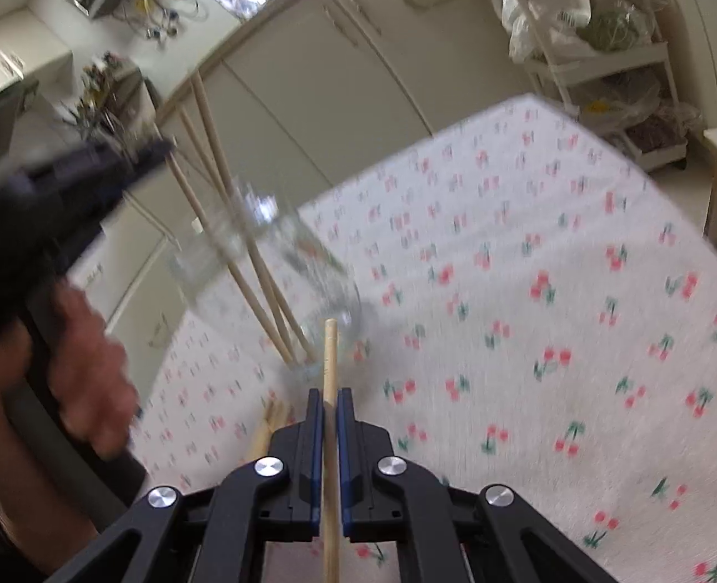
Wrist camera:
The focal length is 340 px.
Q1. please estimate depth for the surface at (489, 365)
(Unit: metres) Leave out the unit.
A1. 0.152

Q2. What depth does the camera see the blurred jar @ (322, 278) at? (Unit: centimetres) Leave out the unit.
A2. 19.3

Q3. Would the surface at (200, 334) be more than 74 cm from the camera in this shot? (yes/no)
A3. No.

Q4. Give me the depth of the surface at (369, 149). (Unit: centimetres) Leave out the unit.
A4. 98.7

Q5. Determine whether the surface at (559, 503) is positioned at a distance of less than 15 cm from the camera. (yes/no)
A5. Yes.

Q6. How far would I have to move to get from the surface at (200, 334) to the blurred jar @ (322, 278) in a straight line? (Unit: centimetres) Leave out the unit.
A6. 24.1

